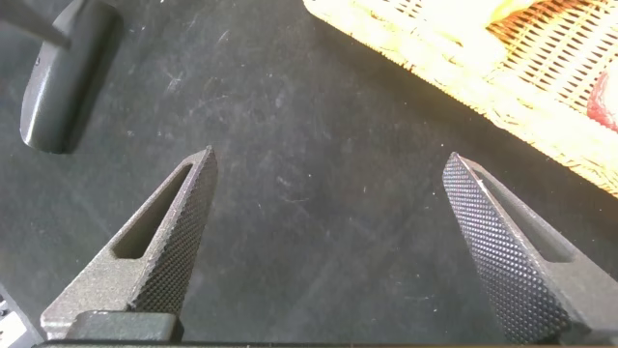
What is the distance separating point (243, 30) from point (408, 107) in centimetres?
18.0

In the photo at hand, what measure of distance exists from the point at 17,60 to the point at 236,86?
32.1 centimetres

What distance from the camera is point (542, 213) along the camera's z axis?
23.2cm

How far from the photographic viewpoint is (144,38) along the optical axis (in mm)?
346

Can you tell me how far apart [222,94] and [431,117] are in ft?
0.649

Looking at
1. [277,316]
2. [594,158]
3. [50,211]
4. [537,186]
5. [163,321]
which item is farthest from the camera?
[50,211]

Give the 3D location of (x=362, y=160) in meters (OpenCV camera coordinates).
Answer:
(0.048, -0.014, 0.273)

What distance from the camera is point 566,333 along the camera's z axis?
2.86 inches

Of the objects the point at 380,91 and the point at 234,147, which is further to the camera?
the point at 234,147

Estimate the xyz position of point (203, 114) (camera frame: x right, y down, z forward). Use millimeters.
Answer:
(-105, -63, 317)

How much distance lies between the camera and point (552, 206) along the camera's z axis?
0.231 meters

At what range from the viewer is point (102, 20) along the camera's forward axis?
1.117 ft

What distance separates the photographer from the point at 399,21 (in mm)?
205

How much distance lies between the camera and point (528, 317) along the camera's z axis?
0.277 feet

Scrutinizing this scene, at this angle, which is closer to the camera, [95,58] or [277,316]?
[277,316]

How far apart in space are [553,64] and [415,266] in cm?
18.8

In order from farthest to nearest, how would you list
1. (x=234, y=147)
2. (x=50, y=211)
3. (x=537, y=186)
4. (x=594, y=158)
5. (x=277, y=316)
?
(x=50, y=211) → (x=234, y=147) → (x=277, y=316) → (x=537, y=186) → (x=594, y=158)

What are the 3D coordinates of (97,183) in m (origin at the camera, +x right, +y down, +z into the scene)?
(-0.233, 0.006, 0.345)

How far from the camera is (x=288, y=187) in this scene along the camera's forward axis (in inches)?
11.34

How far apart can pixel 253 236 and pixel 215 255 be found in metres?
0.044

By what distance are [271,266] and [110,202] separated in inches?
7.72

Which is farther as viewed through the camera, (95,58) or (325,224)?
(95,58)

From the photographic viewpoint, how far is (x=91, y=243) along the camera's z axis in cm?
34.1
